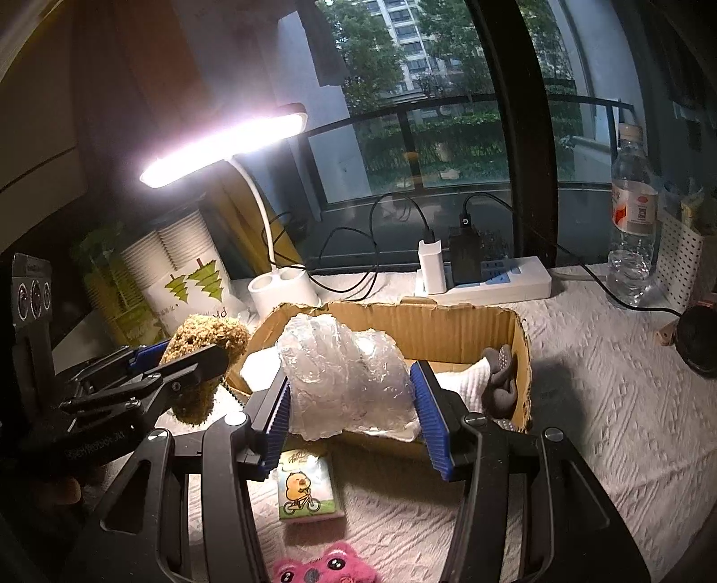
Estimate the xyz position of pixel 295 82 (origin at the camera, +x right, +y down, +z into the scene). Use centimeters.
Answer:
(-11.4, -40.4, 40.8)

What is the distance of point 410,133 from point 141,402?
503mm

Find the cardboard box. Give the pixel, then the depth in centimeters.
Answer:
(448, 322), 24.6 centimeters

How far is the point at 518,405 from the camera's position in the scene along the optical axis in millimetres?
158

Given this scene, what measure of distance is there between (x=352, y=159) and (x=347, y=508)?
52.0 centimetres

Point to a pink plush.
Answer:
[326,565]

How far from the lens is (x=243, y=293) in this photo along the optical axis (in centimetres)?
52.6

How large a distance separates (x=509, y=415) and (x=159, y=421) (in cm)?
41.0

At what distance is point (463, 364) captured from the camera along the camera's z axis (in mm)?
258

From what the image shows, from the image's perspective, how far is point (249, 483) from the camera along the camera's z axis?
0.658 ft

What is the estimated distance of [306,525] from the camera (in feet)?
0.522

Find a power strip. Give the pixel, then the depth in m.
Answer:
[488, 280], 0.329 m

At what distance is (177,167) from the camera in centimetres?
18.7

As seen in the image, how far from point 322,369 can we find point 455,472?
6.1 cm

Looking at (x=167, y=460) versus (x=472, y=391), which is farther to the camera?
(x=472, y=391)

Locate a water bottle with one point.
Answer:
(631, 224)

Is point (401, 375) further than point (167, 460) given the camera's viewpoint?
Yes

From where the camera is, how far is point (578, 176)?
0.370m

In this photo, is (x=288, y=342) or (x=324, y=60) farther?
(x=324, y=60)

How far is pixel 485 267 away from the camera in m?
0.354

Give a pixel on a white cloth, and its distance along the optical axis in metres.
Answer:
(465, 380), 0.181 metres

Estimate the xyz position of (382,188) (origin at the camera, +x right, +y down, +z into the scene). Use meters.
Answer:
(0.052, -0.196, 0.490)
